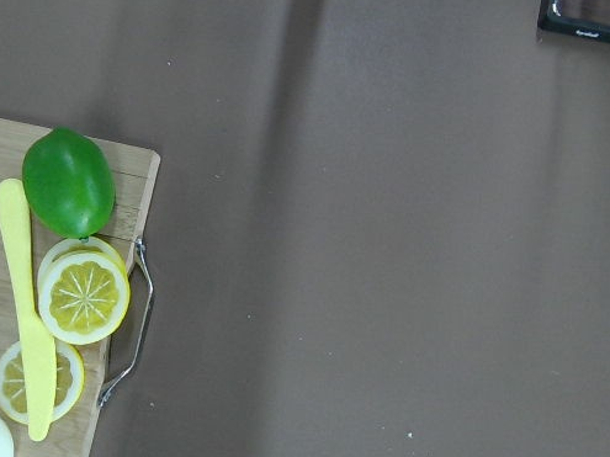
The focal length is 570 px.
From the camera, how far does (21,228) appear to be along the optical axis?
38.3 centimetres

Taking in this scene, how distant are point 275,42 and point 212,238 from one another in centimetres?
15.1

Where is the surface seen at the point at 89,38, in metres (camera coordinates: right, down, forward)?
(-0.159, -0.140, 0.418)

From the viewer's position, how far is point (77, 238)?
1.190ft

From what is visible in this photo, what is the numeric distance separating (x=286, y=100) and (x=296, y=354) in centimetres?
18.0

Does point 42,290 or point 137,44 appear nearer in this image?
point 42,290

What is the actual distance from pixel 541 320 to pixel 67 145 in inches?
13.13

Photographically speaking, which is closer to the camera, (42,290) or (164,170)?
(42,290)

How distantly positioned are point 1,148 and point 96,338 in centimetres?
15.2

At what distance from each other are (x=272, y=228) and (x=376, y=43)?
0.510ft

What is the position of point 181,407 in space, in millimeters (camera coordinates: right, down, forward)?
(-84, 122, 389)

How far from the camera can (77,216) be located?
0.349 m

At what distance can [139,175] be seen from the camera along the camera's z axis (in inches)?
15.43

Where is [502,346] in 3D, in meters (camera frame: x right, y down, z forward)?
(0.135, 0.081, 0.392)

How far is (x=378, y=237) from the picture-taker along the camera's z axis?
1.314 feet

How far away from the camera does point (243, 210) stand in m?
0.403

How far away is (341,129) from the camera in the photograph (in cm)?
40.9

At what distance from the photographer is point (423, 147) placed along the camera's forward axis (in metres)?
0.407

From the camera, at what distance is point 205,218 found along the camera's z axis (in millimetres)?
403

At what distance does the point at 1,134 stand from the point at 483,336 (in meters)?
0.363

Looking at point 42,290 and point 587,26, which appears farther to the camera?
point 587,26
